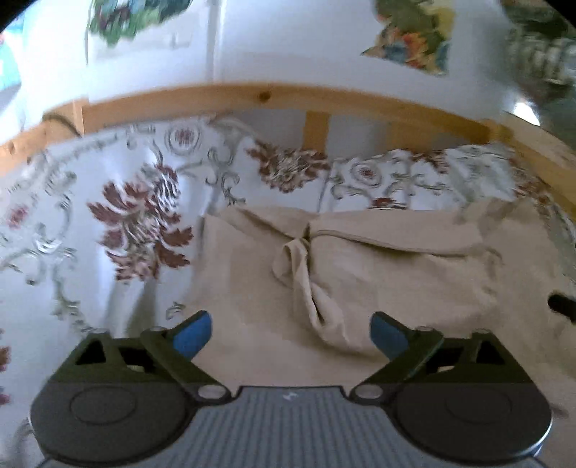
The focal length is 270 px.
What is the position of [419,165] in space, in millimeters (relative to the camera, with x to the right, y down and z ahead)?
(260, -170, 477)

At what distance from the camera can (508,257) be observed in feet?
1.010

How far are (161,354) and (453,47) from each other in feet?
2.628

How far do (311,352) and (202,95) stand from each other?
460 millimetres

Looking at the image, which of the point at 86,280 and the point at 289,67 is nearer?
the point at 86,280

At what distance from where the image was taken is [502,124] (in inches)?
21.14

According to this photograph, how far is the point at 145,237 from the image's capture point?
265 mm

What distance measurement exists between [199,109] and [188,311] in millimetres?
373

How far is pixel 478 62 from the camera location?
1.491ft

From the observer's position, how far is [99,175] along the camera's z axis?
26.7 centimetres

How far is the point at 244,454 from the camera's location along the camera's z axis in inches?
1.54

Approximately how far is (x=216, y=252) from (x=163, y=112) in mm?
322

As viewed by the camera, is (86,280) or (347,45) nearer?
(86,280)

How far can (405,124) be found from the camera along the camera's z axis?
50.2 cm

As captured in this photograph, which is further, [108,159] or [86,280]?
[108,159]

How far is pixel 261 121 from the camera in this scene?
47.1 centimetres

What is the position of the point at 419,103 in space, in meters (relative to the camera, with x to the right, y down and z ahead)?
(0.294, -0.335, 0.494)

